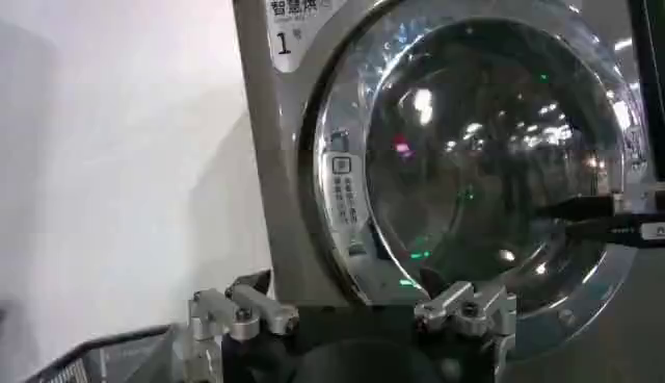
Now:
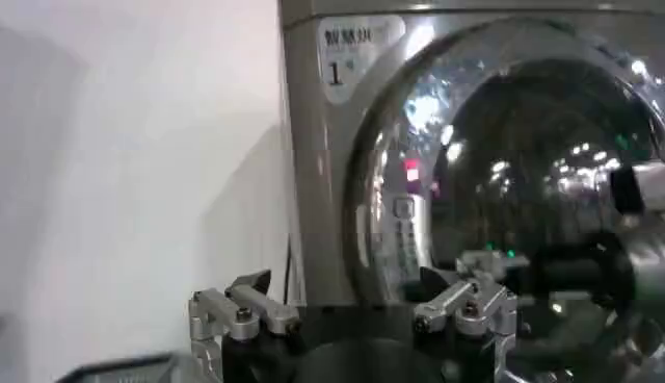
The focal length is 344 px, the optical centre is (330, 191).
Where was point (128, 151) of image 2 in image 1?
[110, 136]
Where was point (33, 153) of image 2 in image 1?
[17, 144]
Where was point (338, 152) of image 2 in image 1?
[291, 118]
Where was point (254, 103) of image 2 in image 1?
[231, 81]
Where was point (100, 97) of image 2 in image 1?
[77, 84]
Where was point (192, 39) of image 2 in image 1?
[164, 19]
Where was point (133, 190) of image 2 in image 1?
[119, 174]
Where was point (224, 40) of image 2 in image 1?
[197, 18]
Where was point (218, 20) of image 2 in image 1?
out of view
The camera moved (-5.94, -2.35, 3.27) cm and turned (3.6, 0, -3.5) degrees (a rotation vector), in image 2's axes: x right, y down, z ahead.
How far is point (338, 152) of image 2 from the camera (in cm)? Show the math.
In image 1: (291, 118)
Lens distortion: small
With the camera's turn undone = (291, 118) rotated by (-3.6, 0, 3.5) degrees = (295, 138)
Parallax in x = 295 - 338 = -43 px
Pixels from centre = 295 - 330 = -35 px
Depth = (focal length * move right - pixels from centre * move ahead) / parallax = (344 * (-5.94) - (-35) * 3.27) / (-43) = (-2043.36 - (-114.45)) / (-43) = -1928.91 / (-43) = 44.9 cm
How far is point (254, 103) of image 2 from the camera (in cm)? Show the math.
In image 1: (231, 81)
Lens distortion: small
With the camera's turn undone = (231, 81) rotated by (-3.6, 0, 3.5) degrees = (239, 99)
Parallax in x = 239 - 254 = -15 px
Pixels from centre = 239 - 330 = -91 px
Depth = (focal length * move right - pixels from centre * move ahead) / parallax = (344 * (-5.94) - (-91) * 3.27) / (-15) = (-2043.36 - (-297.57)) / (-15) = -1745.79 / (-15) = 116.4 cm
